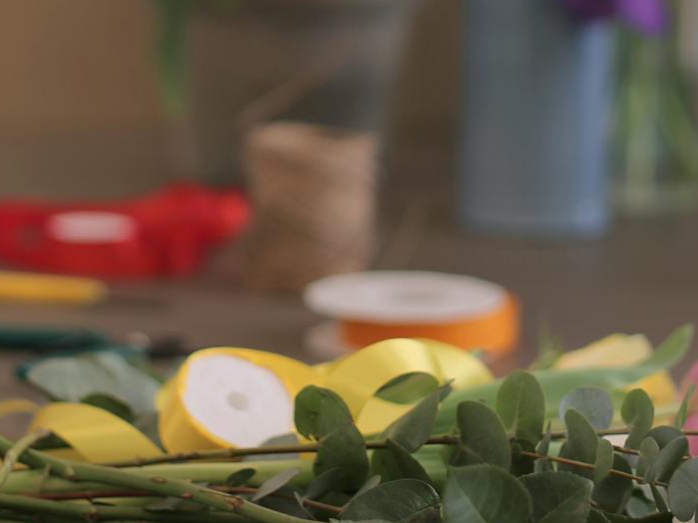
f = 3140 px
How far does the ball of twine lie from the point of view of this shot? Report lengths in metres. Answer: 1.79
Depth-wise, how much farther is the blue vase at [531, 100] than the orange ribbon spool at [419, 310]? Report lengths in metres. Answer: 0.36
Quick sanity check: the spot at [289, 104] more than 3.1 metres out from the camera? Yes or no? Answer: No.
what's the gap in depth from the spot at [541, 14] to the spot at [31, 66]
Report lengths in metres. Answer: 0.35
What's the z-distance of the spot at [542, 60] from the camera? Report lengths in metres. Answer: 1.96
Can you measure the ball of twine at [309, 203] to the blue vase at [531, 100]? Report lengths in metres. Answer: 0.23
